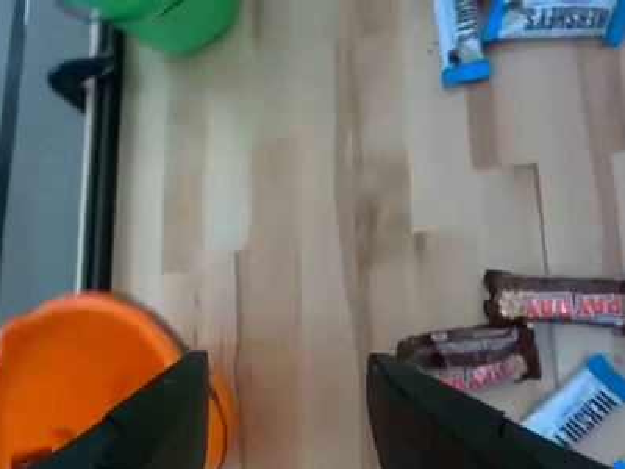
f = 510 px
Input: How far does the brown bars seen at (567, 300) sit from the gripper fingertips? Roughly is fine. Reply in plain English.
Output: Roughly 29 cm.
Input: Distance and direction, both horizontal and vertical, from the gripper's aim to the orange basket seen at (77, 390)? Roughly is fine. Reply in plain English.
Output: Jog 14 cm left and 16 cm down.
Input: How far forward along the tool axis does the orange basket seen at (77, 390) sit relative to the gripper's fingertips? Roughly is fine. Reply in plain English.
Output: Approx. 25 cm.
